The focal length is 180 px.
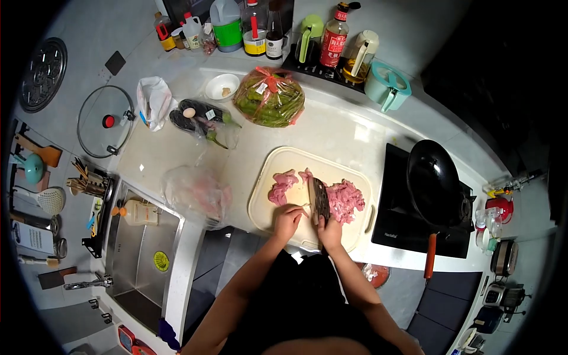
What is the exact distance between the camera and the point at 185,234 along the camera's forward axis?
59.6 centimetres

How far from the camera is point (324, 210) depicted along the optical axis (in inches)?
21.33

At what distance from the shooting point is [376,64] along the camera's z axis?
453 mm

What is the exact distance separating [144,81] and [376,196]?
3.570 feet

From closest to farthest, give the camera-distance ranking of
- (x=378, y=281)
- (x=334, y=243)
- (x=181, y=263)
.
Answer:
(x=334, y=243), (x=181, y=263), (x=378, y=281)

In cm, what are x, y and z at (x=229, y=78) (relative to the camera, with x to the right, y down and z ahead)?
(-24.2, -44.7, 69.3)

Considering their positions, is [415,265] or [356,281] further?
[415,265]

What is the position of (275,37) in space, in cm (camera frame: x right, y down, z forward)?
(-3.1, -52.1, 52.1)

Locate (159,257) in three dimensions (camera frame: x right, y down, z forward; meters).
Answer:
(-0.693, 0.440, 0.773)

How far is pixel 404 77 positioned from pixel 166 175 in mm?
941

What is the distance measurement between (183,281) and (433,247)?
91.0 centimetres

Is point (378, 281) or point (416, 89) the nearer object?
point (416, 89)

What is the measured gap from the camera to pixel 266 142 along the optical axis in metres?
0.683

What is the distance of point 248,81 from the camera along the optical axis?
62.6 centimetres

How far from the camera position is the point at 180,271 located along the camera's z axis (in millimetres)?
557

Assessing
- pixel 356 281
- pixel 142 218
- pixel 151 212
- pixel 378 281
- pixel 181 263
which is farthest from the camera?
pixel 378 281

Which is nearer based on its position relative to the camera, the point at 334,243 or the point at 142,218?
the point at 334,243

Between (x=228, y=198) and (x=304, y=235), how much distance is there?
0.953 ft

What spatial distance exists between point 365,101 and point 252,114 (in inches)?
17.61

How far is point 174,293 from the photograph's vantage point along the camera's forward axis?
52.9 cm

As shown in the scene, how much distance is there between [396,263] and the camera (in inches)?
23.23

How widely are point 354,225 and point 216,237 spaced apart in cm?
123.7

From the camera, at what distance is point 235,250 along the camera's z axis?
1331mm
